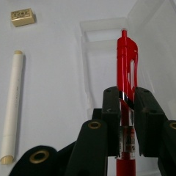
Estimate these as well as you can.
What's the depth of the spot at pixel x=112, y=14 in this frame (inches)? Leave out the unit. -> 10.6
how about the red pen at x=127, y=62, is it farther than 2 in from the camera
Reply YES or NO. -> YES
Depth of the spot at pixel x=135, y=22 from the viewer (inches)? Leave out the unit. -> 8.7
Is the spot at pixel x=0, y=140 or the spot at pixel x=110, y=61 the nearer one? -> spot at pixel x=0, y=140
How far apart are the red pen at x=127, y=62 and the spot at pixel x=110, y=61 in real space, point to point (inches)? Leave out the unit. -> 5.4
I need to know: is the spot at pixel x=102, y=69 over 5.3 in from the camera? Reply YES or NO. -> YES
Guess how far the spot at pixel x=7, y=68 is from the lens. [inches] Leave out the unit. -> 9.5
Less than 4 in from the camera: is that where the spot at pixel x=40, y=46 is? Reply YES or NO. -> NO
